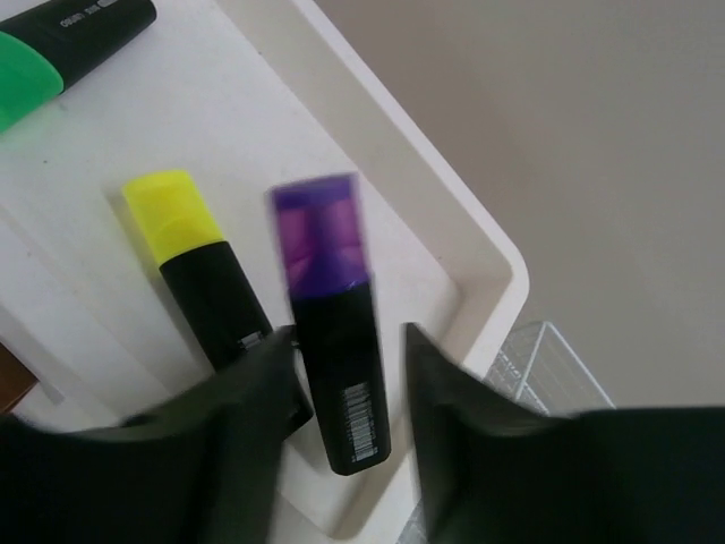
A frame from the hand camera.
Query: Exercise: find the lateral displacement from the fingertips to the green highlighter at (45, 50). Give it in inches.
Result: 4.2 in left
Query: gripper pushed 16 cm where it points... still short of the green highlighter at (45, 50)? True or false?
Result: false
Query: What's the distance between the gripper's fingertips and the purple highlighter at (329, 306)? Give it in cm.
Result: 2.3 cm
